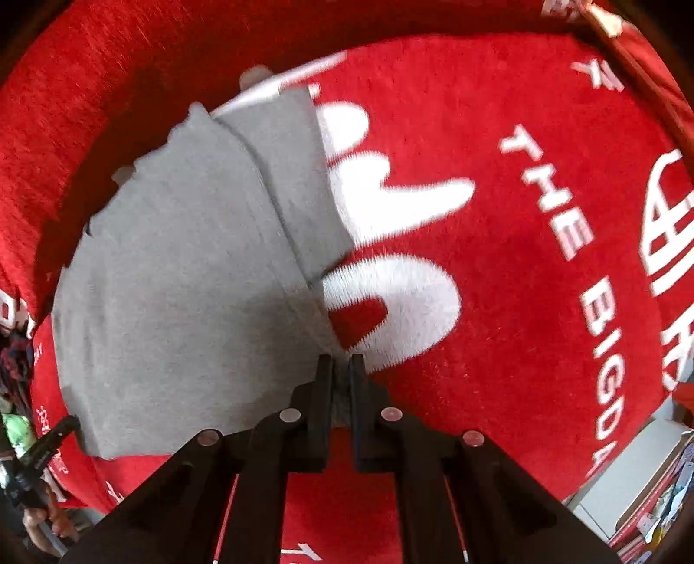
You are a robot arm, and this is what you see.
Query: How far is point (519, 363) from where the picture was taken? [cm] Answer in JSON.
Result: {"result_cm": 12}
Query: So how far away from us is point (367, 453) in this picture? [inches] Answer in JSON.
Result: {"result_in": 3}
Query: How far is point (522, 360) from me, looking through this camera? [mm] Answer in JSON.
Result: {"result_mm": 124}
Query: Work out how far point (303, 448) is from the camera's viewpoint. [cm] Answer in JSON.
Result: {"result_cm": 7}
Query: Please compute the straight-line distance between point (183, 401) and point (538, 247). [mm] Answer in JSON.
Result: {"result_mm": 260}
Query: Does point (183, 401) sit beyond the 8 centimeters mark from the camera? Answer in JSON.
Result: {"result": true}
